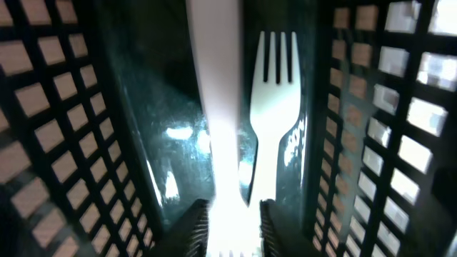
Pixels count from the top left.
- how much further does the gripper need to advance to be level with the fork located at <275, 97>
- 1.9 in or so.
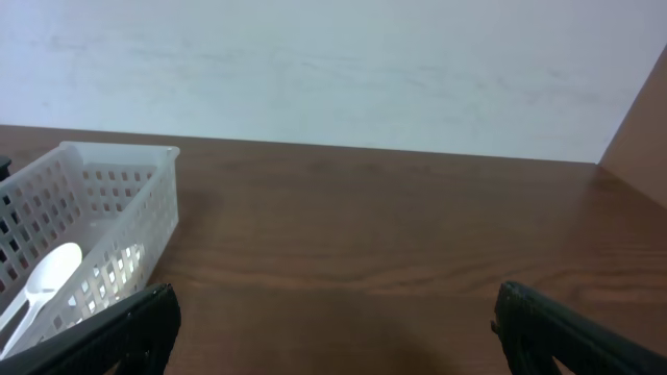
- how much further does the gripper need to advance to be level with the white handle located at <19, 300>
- 5.2 in or so.
